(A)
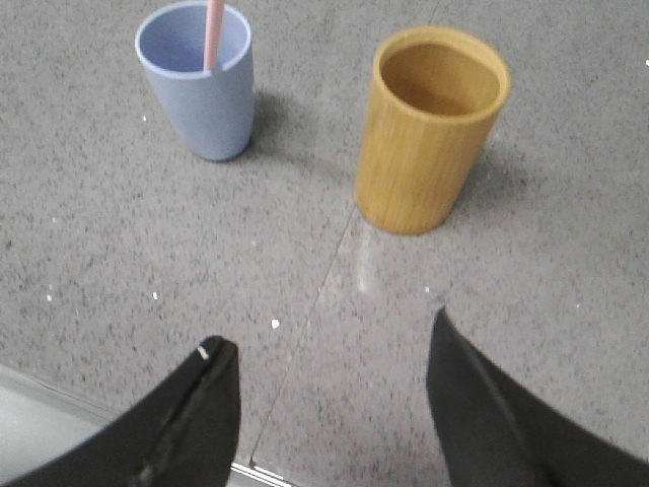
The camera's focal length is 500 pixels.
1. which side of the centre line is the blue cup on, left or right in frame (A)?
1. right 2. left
2
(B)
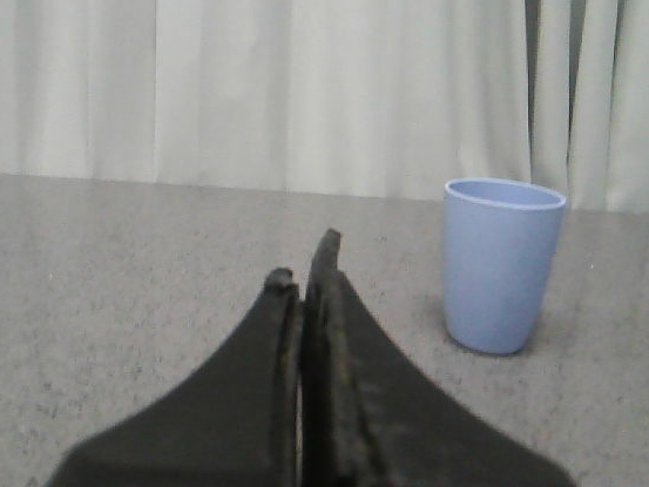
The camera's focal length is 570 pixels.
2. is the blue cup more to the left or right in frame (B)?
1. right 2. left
1
